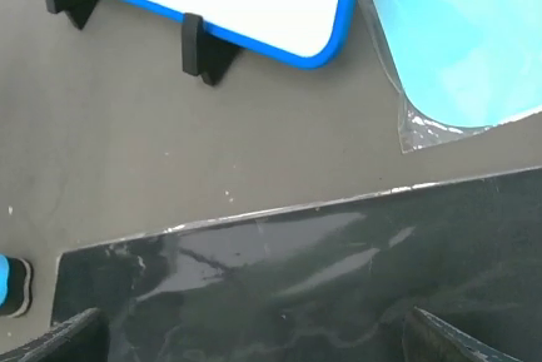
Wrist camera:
<question>Give me the fingertip distance to the glossy black sheet seen at x=255, y=361. Report lengths in cm. Answer in JSON.</question>
<answer>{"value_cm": 8.6}</answer>
